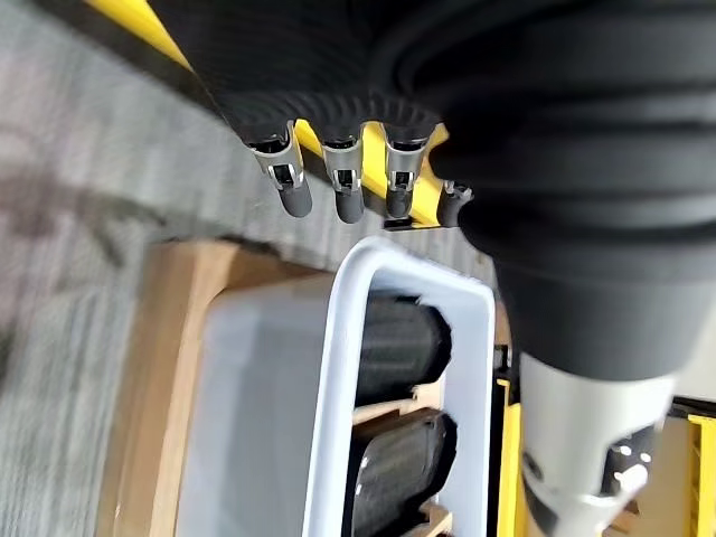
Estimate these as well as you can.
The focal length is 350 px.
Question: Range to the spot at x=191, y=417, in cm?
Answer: The depth is 38.5 centimetres.

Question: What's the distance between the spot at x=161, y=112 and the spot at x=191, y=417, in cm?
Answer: approx 45.5 centimetres

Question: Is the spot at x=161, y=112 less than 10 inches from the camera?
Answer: no

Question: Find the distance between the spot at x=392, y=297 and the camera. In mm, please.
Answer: That's 399 millimetres.

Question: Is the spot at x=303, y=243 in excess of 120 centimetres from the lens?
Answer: no

